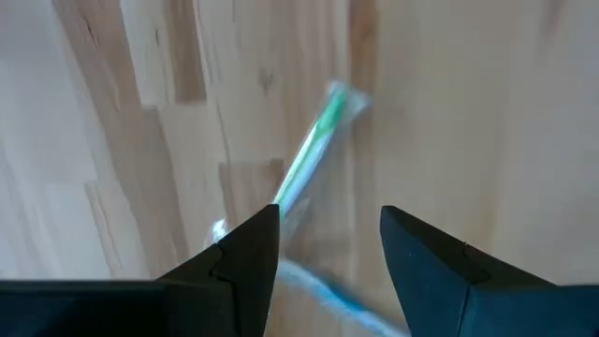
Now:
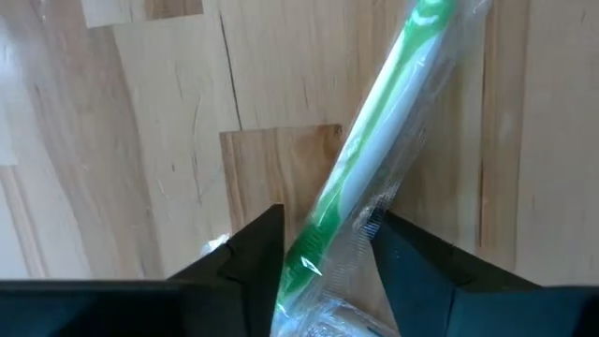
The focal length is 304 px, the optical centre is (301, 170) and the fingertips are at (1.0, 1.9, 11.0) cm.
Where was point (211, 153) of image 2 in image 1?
[214, 174]
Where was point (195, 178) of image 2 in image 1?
[204, 190]
